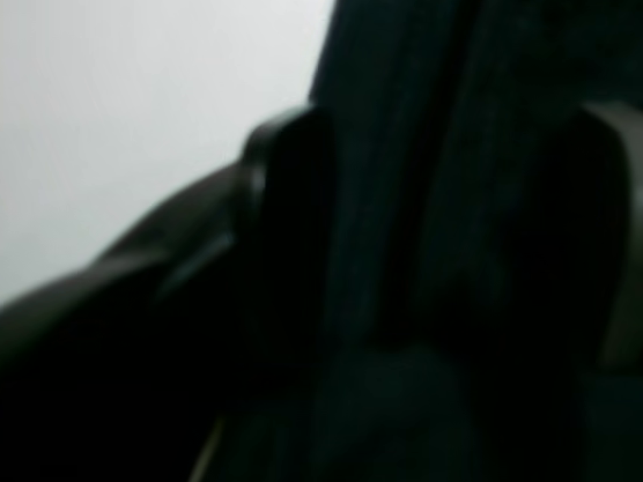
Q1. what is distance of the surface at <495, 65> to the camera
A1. 0.117 meters

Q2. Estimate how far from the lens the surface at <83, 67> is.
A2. 0.140 meters

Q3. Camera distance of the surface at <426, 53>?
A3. 0.119 meters

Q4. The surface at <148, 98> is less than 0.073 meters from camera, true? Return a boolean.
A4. False

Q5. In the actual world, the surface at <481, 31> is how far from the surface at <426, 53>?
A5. 0.012 meters

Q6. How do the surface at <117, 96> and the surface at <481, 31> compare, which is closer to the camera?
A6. The surface at <481, 31>

